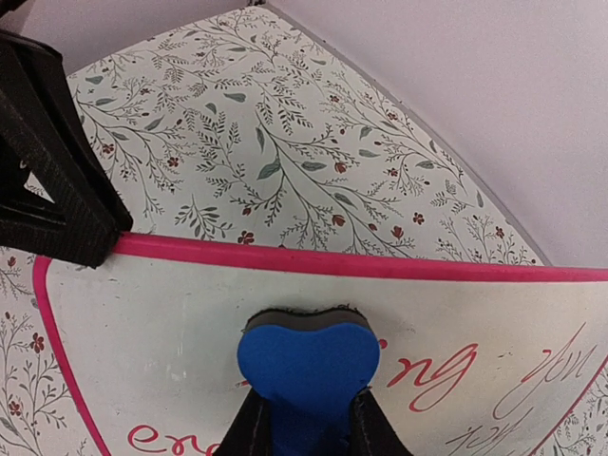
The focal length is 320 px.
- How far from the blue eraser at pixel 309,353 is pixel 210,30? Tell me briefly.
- 0.566 m or so.
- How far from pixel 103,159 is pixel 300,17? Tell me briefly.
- 0.460 m or so.
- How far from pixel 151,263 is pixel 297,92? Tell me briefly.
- 0.409 m or so.
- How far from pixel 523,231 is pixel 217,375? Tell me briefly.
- 0.518 m or so.
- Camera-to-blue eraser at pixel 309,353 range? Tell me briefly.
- The depth is 0.077 m.
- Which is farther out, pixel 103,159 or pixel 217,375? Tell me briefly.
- It would be pixel 103,159.
